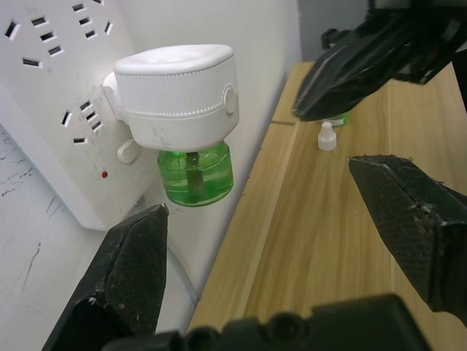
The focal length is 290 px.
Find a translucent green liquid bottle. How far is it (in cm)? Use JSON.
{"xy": [198, 178], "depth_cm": 15.1}
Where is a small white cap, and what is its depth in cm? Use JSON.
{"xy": [326, 138], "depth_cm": 36.2}
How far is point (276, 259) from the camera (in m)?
0.285
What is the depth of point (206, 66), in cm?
11.6
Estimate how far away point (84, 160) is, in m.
0.137
